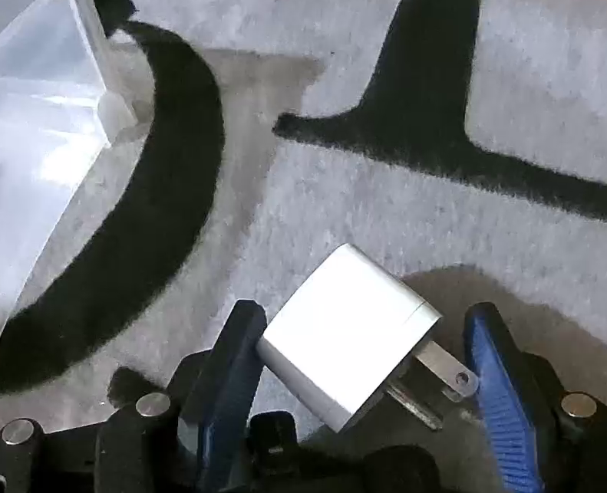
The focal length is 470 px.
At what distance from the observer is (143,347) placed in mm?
140

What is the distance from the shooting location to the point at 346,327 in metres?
0.104

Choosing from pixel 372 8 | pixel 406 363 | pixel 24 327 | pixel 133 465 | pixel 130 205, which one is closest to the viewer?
pixel 133 465

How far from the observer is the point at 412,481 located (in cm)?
9.7

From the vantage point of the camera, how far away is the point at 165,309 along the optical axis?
0.146 meters

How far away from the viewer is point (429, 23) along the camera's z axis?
20.1cm

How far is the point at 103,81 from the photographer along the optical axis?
16.8 cm

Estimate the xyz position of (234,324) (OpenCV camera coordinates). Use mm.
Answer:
(-16, 18, 106)

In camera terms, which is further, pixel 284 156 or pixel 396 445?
pixel 284 156

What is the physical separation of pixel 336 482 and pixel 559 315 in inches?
3.29

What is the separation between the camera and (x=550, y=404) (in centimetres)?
7.6

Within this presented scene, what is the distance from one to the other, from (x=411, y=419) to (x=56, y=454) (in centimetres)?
8.9

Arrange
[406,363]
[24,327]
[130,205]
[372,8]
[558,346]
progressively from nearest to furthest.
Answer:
[406,363] → [558,346] → [24,327] → [130,205] → [372,8]

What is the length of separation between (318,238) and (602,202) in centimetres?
10.3

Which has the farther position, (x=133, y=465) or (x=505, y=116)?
(x=505, y=116)

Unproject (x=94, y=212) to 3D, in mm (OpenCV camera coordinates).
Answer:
(-80, -11, 168)

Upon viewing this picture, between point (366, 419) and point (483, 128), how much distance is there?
116mm

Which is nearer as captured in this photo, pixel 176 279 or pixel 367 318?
pixel 367 318

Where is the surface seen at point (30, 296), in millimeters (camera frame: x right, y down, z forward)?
(-100, 20, 152)

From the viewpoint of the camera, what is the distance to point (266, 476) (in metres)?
0.101

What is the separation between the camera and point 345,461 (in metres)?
0.117

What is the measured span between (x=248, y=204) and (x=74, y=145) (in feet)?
0.289

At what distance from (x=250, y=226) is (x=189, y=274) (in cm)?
2.6
